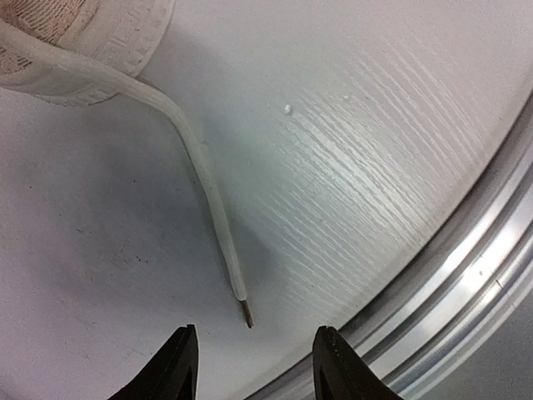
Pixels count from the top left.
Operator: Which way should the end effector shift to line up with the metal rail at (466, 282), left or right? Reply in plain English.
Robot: The lateral correction needed for the metal rail at (466, 282) is to the right.
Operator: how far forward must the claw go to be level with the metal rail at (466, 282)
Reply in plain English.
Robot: The fingertips would draw even with the metal rail at (466, 282) after a forward move of 0.025 m.
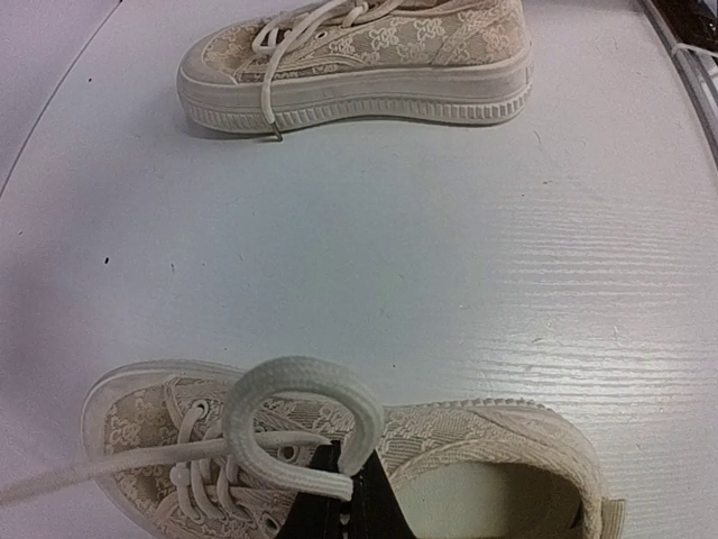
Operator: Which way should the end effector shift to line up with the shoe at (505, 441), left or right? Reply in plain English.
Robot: The lateral correction needed for the shoe at (505, 441) is to the right.
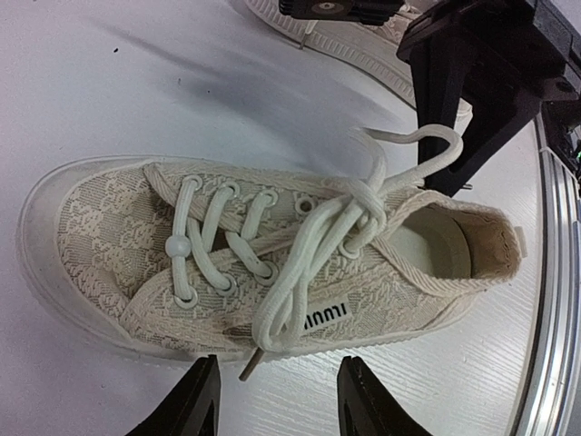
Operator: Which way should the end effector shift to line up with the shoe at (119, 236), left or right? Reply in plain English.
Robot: The lateral correction needed for the shoe at (119, 236) is to the left.
